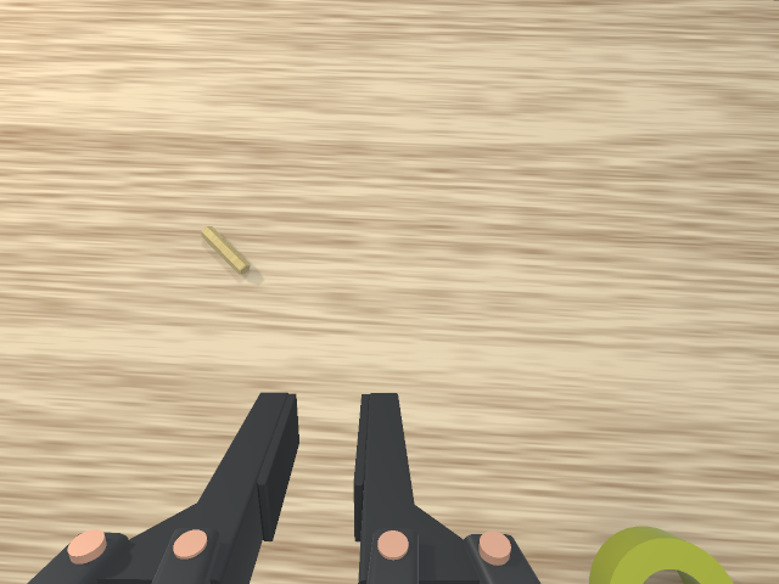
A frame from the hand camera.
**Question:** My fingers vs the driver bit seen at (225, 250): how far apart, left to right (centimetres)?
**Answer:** 7.3 centimetres to the left

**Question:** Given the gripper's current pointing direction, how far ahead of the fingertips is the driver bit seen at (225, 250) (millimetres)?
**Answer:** 142 millimetres

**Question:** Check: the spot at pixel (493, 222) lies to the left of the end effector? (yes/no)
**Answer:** no

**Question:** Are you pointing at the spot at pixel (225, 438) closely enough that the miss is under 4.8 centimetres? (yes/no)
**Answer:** no

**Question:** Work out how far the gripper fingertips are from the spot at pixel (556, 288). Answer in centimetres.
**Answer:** 17.0 centimetres

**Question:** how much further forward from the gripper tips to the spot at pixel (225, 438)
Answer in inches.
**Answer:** 3.7 inches

